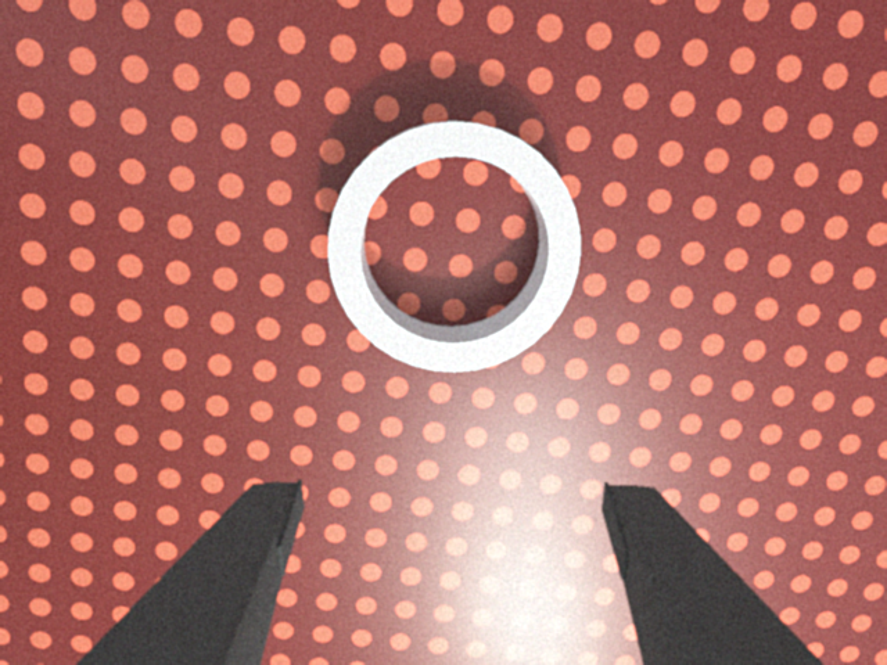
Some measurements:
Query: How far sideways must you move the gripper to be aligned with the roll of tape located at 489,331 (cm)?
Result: Right 1.5 cm.
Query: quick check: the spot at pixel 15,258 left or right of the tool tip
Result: Left.
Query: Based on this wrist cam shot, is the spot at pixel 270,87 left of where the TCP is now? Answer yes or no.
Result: Yes.
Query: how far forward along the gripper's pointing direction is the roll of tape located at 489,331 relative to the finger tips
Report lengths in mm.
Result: ~178 mm.
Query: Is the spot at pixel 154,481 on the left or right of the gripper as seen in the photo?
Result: Left.
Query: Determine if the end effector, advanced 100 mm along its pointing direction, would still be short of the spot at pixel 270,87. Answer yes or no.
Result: Yes.
